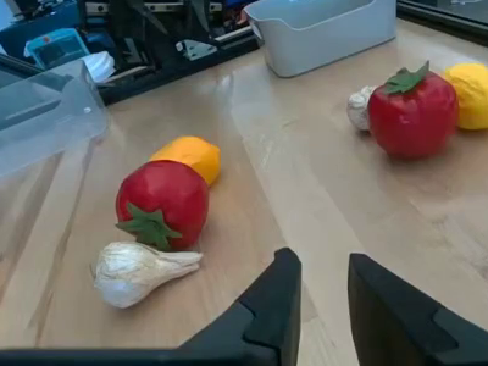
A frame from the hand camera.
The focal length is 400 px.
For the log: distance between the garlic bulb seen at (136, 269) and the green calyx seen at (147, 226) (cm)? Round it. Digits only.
4
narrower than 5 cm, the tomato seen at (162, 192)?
No
